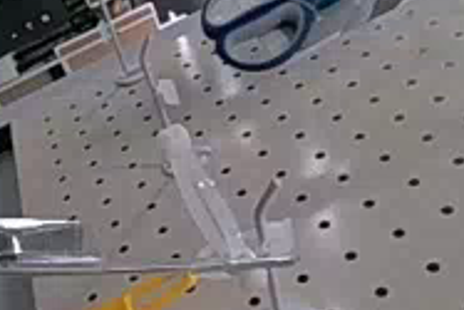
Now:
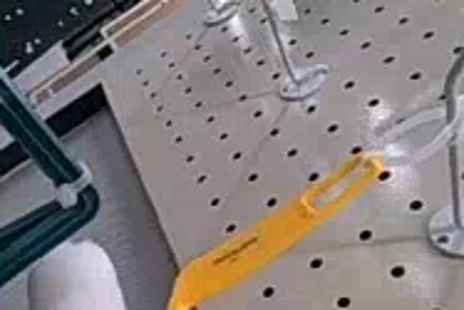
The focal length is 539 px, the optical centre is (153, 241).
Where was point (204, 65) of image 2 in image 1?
[106, 125]
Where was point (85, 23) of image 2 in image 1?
[39, 39]
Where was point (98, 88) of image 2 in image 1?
[6, 128]
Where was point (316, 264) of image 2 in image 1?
out of view
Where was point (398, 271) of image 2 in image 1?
out of view
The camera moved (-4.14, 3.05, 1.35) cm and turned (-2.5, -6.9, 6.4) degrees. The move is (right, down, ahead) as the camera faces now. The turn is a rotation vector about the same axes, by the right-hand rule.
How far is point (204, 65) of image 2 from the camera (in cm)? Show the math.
In image 1: (106, 125)
Lens distortion: small
Corrected for the turn = (106, 125) rotated by (2.5, 6.9, -6.4) degrees = (157, 103)
Parallax in x = 157 - 204 = -47 px
Pixels from centre = 157 - 153 = 4 px
Depth = (focal length * move right - pixels from centre * move ahead) / parallax = (539 * (-4.14) - 4 * 1.35) / (-47) = (-2231.46 - 5.4) / (-47) = -2236.86 / (-47) = 47.6 cm
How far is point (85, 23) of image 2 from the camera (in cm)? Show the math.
In image 1: (39, 39)
Lens distortion: small
Corrected for the turn = (39, 39) rotated by (2.5, 6.9, -6.4) degrees = (81, 27)
Parallax in x = 81 - 85 = -4 px, too small to triangulate
Depth ~ 490.1 cm
